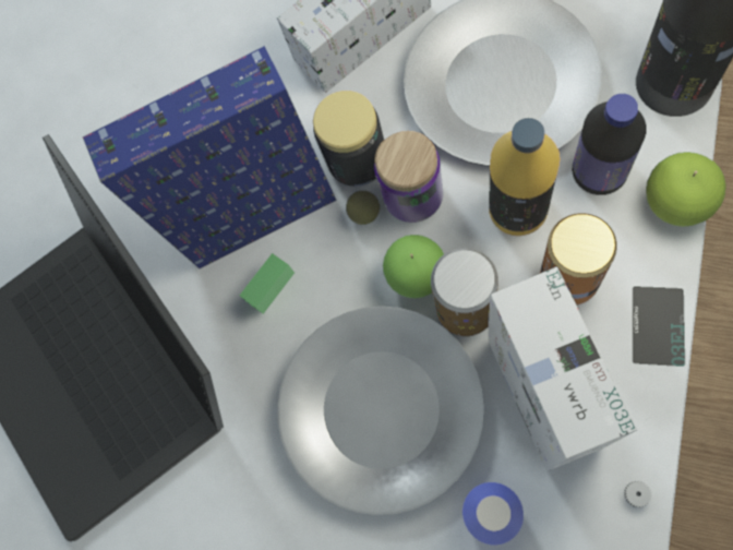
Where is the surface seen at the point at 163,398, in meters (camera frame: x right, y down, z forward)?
(-0.230, 0.140, 0.926)

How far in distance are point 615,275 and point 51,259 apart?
2.171 feet

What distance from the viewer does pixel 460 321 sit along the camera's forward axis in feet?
2.753

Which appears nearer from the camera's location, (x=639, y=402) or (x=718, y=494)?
(x=639, y=402)

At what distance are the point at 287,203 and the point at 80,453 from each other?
365 millimetres

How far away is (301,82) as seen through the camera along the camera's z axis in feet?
3.377

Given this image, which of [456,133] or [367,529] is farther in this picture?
[456,133]

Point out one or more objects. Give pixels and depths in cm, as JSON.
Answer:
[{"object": "plate", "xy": [380, 410], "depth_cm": 89.9}, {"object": "gear", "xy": [643, 493], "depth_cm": 83.5}, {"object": "laptop", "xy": [88, 371], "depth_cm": 94.6}, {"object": "box", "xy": [555, 370], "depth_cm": 69.2}]

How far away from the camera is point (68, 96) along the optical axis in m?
1.069

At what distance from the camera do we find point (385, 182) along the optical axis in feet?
2.848

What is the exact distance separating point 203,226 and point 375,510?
0.350m

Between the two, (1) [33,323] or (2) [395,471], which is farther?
(1) [33,323]

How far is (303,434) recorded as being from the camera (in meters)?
0.893

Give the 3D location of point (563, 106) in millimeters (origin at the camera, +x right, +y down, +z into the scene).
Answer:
(230, -197, 965)

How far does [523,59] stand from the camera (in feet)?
3.260

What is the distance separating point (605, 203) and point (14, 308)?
70.5 cm

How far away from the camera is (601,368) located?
27.09 inches

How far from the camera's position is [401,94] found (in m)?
1.006
